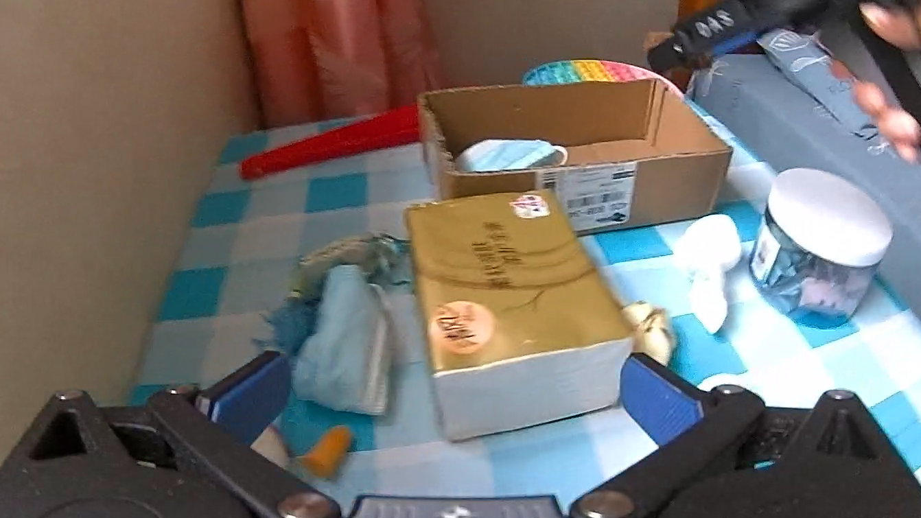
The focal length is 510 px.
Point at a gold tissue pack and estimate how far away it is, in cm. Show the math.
Position in the image: (528, 331)
Endpoints: (426, 324), (610, 292)
Size in the image = √((610 - 426)² + (324 - 292)²) = 187 px
Real size ≈ 9.2 cm
Distance = focal length · real size / size in the image = 510 · 9.2 / 187 = 25.1 cm
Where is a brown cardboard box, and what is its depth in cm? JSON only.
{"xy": [623, 173], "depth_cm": 34.3}
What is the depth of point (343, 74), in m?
0.591
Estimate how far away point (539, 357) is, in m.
0.220
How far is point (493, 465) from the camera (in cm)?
23.7
